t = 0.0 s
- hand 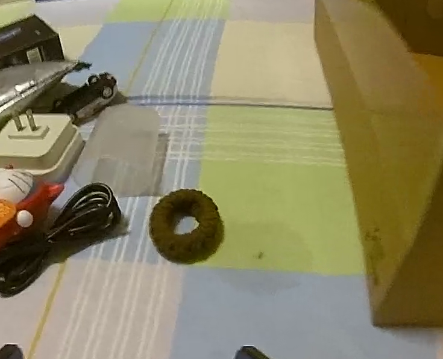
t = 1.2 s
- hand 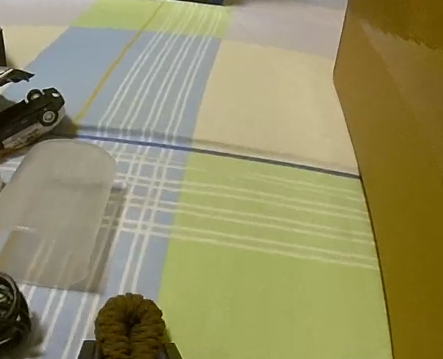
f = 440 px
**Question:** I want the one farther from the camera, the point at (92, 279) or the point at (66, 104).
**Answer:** the point at (66, 104)

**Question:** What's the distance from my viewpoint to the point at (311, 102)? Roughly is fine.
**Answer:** 34 centimetres

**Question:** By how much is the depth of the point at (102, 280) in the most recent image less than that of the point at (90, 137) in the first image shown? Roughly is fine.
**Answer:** 16 centimetres

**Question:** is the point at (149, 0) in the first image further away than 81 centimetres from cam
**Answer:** nope

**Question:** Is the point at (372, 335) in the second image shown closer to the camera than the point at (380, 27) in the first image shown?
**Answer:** yep

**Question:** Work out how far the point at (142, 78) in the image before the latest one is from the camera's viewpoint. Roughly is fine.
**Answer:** 42 centimetres

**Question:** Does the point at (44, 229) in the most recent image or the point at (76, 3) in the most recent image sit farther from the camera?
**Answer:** the point at (76, 3) in the most recent image

